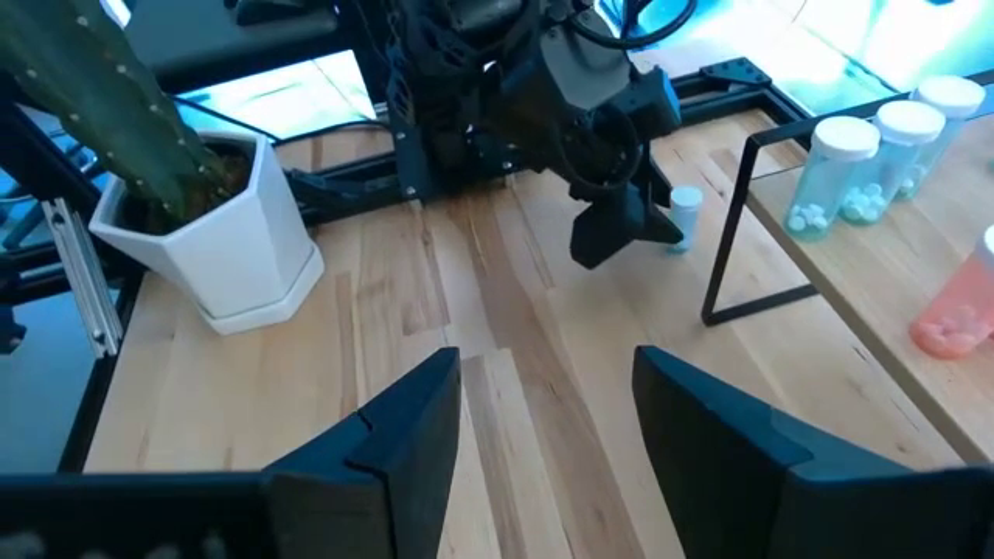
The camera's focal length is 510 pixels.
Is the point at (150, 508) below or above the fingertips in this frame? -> Below.
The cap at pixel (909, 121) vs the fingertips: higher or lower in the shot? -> Higher.
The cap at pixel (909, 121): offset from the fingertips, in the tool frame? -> 6.9 in to the right / 1.7 in up / 5.8 in forward.
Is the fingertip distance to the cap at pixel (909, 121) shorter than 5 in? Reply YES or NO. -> NO.
